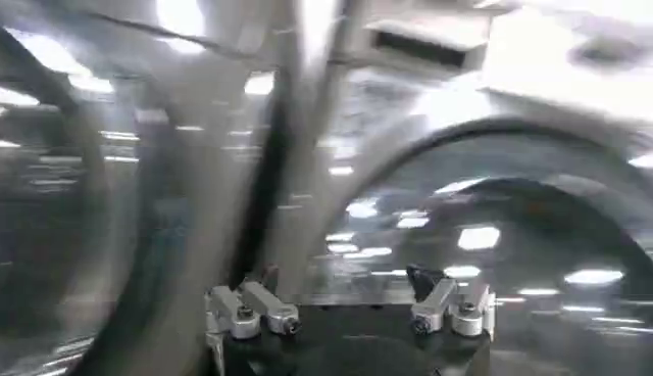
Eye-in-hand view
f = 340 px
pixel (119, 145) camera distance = 484 millimeters
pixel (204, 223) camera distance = 505 millimeters
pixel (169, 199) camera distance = 505 millimeters
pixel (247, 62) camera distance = 511 millimeters
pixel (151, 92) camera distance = 496 millimeters
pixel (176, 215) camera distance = 505 millimeters
